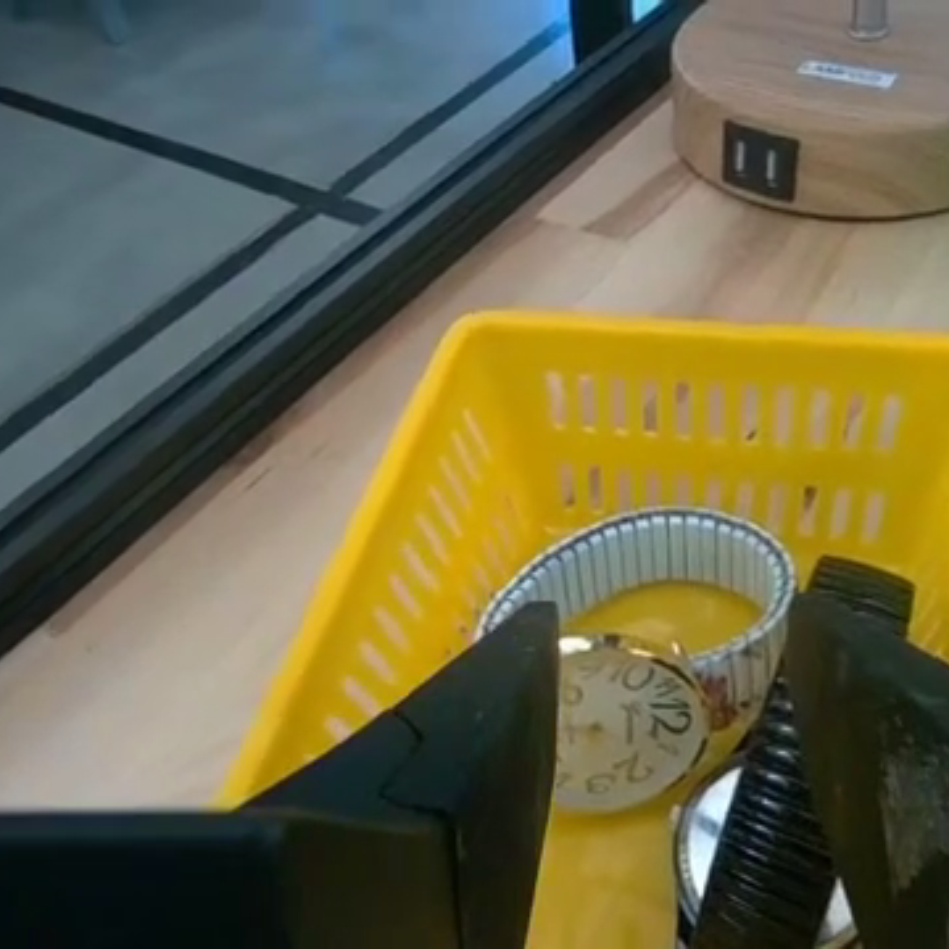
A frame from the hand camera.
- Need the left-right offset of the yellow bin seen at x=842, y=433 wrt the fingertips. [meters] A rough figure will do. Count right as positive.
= 0.04
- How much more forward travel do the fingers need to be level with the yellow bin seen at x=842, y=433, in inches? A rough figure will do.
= 3
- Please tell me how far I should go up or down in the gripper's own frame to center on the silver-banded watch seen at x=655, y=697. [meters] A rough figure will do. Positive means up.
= -0.03
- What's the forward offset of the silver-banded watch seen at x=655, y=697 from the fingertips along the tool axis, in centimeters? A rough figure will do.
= 3
